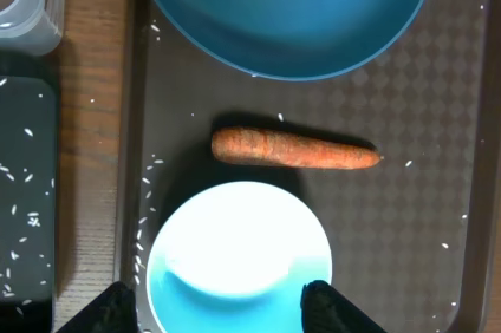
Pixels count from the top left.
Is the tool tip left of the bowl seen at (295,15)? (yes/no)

Yes

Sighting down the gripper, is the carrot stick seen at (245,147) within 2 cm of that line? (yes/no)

No

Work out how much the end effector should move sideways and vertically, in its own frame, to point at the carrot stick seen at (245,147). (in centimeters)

2.0 cm right, then 3.0 cm down

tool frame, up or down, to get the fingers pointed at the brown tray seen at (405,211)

Down

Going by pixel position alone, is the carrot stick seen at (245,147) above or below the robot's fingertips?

Above

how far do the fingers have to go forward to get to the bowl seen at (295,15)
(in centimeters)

Approx. 22.9 cm

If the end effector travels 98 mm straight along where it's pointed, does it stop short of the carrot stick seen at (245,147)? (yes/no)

Yes

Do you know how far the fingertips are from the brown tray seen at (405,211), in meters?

Approx. 0.264 m

